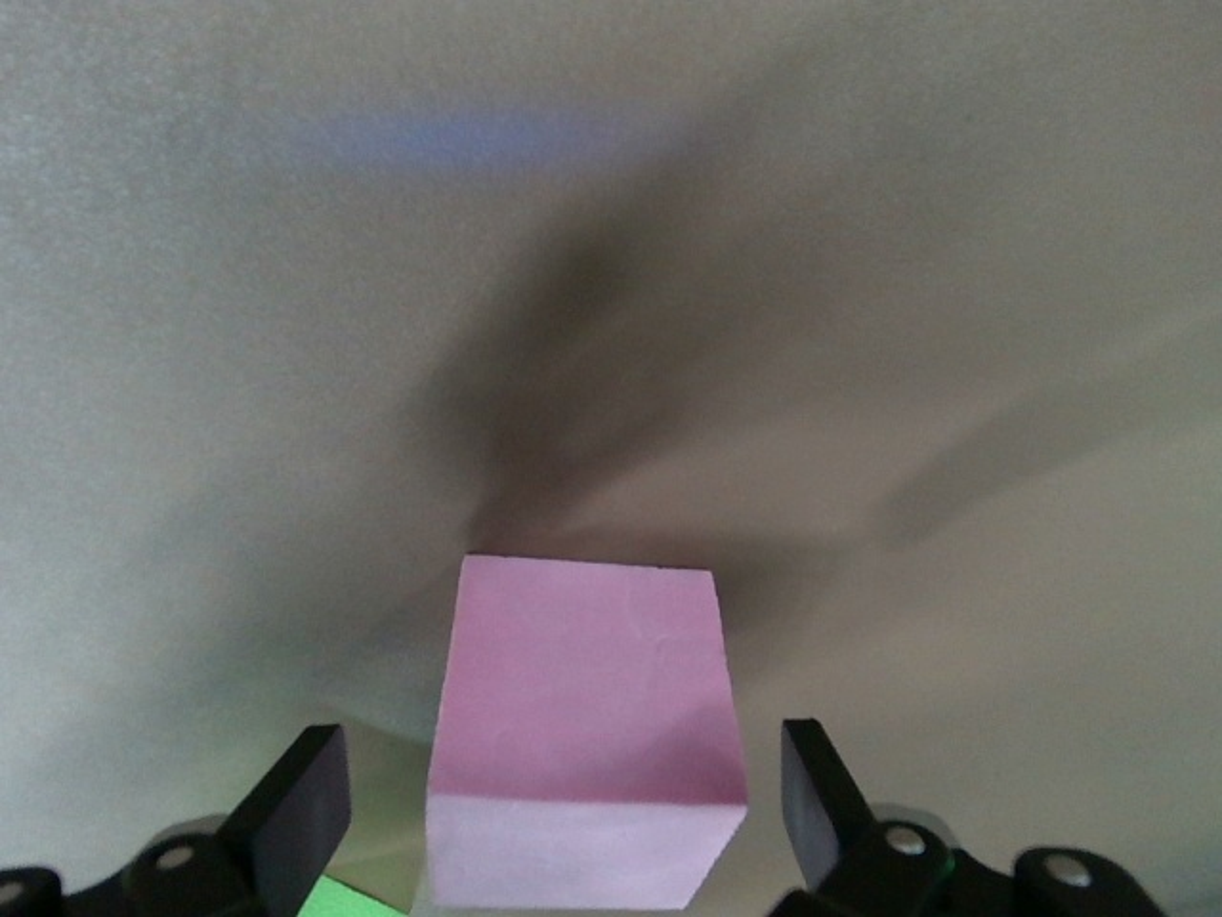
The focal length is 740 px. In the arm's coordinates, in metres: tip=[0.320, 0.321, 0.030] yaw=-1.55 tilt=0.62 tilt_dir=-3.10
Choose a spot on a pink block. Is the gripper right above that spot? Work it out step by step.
Pink block: pixel (583, 755)
Going straight down, the gripper lands at: (567, 730)
Gap right in the image ≈ 0.004 m
Gap up in the image ≈ 0.016 m (measured parallel to the ground, though from here the point appears below the landing spot)
Image right, in the arm's axes = (cos(yaw), sin(yaw)) = (cos(-1.55), sin(-1.55)) = (0.021, -1.000)
Image up, in the arm's axes = (-sin(yaw), cos(yaw)) = (1.000, 0.021)
Move = gap right × image right + gap up × image up = 0.004 × (0.021, -1.000) + 0.016 × (1.000, 0.021) = (0.016, -0.004) m
Goal = tip + move = (0.320, 0.321) + (0.016, -0.004) = (0.336, 0.317) m
Distance to move = √(0.016² + (-0.004)²) = 0.016 m
Lined up (within 0.02 m)? 0.016 < 0.02, so yes
